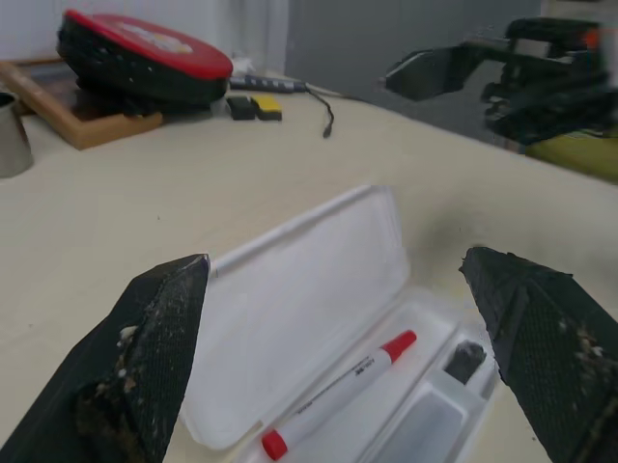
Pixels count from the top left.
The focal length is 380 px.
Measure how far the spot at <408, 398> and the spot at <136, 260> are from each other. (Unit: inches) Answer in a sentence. A straight line from the spot at <408, 398> to the spot at <136, 260> would be 9.0 inches long.
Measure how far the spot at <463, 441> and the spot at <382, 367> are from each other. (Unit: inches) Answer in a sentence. A straight line from the spot at <463, 441> to the spot at <382, 367> would be 2.4 inches long.
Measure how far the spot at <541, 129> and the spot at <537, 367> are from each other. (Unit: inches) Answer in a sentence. A straight line from the spot at <541, 129> to the spot at <537, 367> would be 6.6 inches long.
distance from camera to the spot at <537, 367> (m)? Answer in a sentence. The distance from the camera to the spot at <537, 367> is 0.072 meters.
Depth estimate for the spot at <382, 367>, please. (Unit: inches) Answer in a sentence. In camera coordinates, the spot at <382, 367> has a depth of 9.9 inches.
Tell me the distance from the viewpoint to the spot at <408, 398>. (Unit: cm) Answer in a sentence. Along the camera's viewing axis, the spot at <408, 398> is 24.0 centimeters out.
